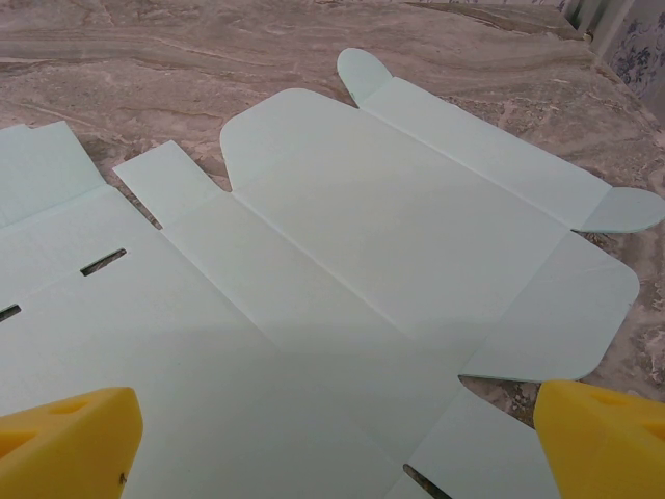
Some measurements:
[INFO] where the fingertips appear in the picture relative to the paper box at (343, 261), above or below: below
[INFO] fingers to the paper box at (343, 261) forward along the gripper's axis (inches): 4
